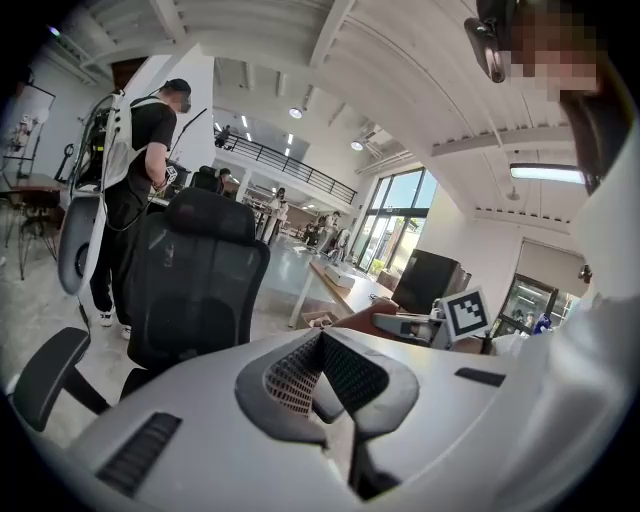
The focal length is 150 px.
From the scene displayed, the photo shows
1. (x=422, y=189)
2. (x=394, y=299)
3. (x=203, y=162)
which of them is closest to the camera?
(x=394, y=299)

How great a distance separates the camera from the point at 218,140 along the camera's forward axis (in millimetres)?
5020

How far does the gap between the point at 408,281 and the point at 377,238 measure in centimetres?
496.2

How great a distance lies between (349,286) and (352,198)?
24.009ft

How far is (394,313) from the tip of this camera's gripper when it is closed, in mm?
218

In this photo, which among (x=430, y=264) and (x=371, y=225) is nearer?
(x=430, y=264)

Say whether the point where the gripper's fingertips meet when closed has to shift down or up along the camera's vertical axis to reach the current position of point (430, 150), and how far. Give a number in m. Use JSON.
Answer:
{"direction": "up", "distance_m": 1.639}

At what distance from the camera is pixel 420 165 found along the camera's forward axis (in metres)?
4.515

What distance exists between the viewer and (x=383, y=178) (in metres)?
6.359

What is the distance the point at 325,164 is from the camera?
667.5 cm

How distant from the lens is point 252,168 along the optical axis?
5691 millimetres

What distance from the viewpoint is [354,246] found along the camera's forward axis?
687.7 centimetres

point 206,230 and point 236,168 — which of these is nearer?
point 206,230

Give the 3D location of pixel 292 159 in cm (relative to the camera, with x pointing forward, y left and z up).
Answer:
(631.1, 131.3, 453.4)

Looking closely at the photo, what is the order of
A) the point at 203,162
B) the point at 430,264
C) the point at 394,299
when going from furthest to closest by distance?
1. the point at 203,162
2. the point at 394,299
3. the point at 430,264

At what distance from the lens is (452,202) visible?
10.076 ft

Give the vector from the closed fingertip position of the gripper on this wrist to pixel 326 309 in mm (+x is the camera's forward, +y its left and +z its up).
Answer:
(1806, -68, -641)

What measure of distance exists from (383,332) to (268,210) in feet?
13.012

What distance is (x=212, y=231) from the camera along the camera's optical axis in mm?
514

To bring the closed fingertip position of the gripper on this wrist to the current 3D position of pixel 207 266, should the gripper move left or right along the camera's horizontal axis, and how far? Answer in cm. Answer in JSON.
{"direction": "left", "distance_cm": 43.9}

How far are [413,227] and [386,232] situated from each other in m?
1.121

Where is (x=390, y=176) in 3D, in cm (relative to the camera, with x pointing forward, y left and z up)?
(596.6, -311.7, 358.0)

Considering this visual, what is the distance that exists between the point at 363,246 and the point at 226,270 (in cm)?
622.8

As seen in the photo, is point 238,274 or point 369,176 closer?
point 238,274

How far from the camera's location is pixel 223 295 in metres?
0.520

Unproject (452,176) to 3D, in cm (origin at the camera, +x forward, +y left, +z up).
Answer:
(185.4, -216.9, 132.0)

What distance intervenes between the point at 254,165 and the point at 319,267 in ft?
21.316
